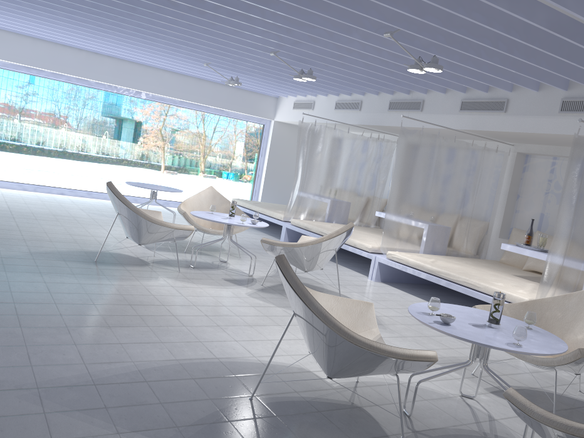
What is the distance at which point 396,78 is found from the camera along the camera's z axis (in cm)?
685

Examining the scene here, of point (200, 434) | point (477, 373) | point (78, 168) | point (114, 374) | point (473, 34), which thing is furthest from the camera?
point (78, 168)

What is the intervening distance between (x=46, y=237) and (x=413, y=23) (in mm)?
4224

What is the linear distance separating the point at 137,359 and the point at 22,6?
17.4 ft

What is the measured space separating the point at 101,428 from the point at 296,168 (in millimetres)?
6468

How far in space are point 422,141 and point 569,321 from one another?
3376mm

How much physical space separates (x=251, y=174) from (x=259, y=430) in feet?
35.7

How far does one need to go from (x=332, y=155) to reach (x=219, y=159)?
15.1 ft

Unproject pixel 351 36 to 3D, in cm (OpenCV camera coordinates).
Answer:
(55, -170, 518)

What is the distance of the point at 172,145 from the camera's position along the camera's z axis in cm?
1208

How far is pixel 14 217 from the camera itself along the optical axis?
265 inches

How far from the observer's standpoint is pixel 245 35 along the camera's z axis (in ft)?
20.1

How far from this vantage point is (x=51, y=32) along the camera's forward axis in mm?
8314

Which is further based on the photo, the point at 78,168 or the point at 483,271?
the point at 78,168

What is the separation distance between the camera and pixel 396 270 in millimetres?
6736

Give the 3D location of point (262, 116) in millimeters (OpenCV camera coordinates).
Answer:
(-578, -2044, 11087)

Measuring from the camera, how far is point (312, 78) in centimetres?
664

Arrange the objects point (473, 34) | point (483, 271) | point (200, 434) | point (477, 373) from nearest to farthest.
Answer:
point (200, 434), point (477, 373), point (473, 34), point (483, 271)

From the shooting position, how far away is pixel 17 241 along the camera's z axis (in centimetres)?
545

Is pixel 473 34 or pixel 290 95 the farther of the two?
pixel 290 95

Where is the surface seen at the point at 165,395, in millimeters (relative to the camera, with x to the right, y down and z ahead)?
(-612, 853, 2685)

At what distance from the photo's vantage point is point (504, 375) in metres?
3.88

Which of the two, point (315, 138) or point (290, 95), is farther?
point (290, 95)
